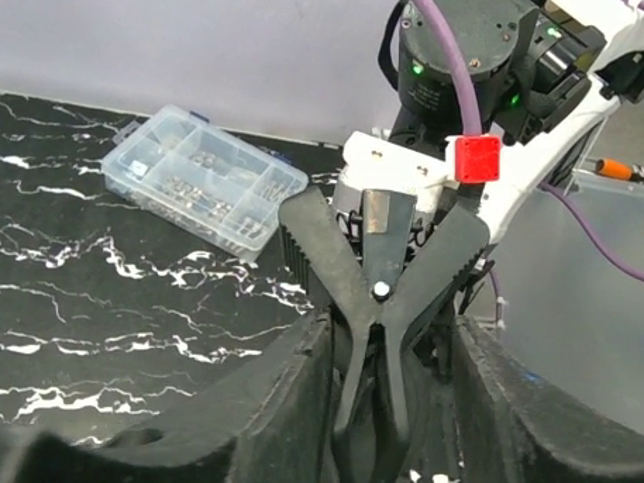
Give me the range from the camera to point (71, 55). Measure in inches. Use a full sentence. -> The image puts point (71, 55) at a depth of 31.7 inches.
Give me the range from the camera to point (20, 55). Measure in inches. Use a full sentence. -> The image puts point (20, 55) at a depth of 31.8 inches.
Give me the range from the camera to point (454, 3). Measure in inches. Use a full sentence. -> The image puts point (454, 3) at a depth of 11.3 inches.
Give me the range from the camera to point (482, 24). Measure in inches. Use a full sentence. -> The image puts point (482, 24) at a depth of 11.1 inches.
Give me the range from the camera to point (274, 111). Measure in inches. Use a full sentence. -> The image puts point (274, 111) at a depth of 34.5 inches.
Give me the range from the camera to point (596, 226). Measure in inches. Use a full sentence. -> The image puts point (596, 226) at a depth of 36.1 inches.
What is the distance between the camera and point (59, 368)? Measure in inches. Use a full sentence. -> Judging by eye, point (59, 368) is 23.6 inches from the camera.
